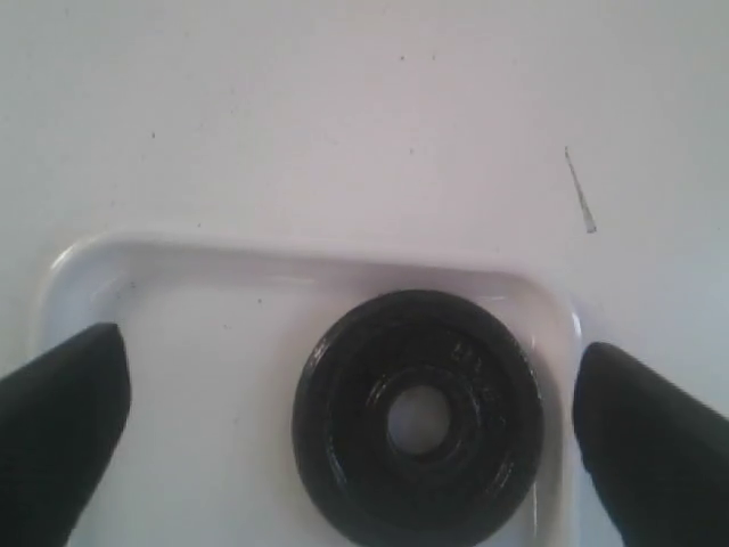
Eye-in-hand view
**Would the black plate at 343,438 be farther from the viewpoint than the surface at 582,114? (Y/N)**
N

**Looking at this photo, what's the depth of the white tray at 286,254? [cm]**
approx. 22.2 centimeters

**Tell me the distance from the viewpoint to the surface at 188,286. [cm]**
approx. 21.9 centimeters

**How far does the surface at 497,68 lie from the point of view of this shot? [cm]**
approx. 24.8 centimeters

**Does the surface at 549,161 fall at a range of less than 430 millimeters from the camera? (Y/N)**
Y

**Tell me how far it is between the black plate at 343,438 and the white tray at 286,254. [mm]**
approx. 72 millimeters

